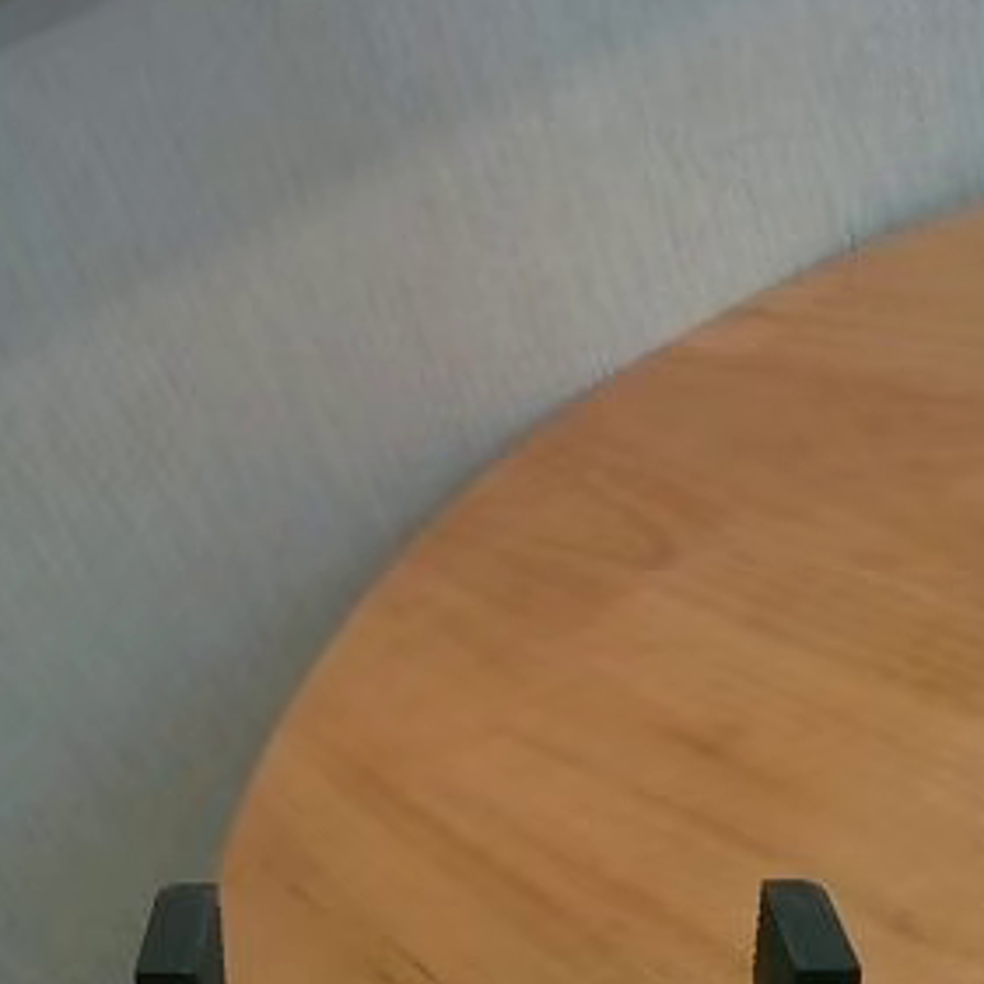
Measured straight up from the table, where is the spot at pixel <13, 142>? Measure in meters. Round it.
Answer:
roughly 0.19 m
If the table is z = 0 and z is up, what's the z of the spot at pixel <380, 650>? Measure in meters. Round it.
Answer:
roughly 0.00 m
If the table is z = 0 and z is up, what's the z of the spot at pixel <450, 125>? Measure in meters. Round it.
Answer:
roughly 0.12 m
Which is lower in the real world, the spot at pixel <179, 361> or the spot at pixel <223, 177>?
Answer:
the spot at pixel <179, 361>
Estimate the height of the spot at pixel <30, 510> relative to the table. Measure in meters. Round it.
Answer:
roughly 0.07 m
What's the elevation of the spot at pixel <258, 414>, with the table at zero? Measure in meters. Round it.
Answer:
roughly 0.06 m
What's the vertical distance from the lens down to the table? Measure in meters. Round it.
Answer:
roughly 0.26 m
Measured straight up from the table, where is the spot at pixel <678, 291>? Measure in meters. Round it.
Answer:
roughly 0.02 m
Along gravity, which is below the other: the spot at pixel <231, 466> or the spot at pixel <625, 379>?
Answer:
the spot at pixel <625, 379>
